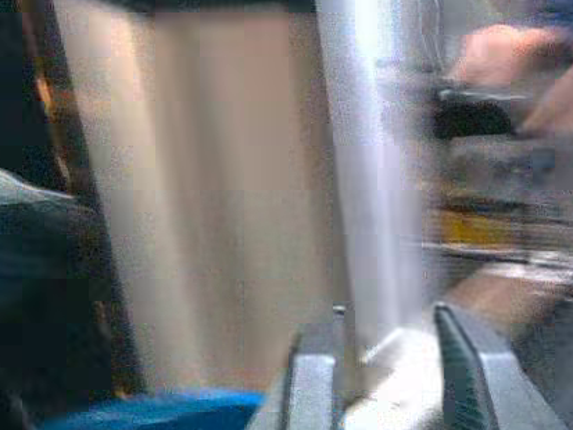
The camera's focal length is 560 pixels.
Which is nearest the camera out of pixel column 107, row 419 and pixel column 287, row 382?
pixel column 287, row 382

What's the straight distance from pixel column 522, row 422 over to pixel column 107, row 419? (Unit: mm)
454

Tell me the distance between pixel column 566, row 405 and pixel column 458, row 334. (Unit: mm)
327

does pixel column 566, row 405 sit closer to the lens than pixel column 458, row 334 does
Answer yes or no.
no

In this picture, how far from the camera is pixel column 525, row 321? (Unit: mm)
378

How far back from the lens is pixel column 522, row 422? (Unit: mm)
72

